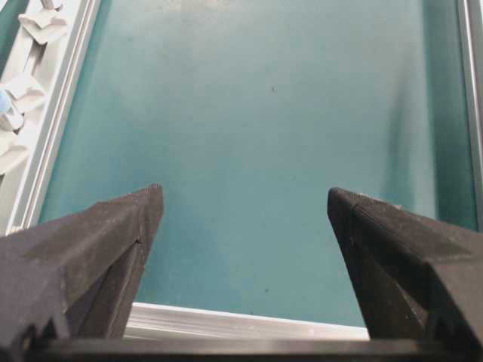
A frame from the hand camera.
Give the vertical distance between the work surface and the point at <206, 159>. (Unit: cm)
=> 0.0 cm.
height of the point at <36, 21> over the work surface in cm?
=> 3.9 cm.
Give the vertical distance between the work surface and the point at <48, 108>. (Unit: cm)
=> 3.2 cm.
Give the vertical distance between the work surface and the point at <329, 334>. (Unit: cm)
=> 3.2 cm.
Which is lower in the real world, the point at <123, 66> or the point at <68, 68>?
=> The point at <123, 66>.
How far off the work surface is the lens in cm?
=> 25.2 cm.
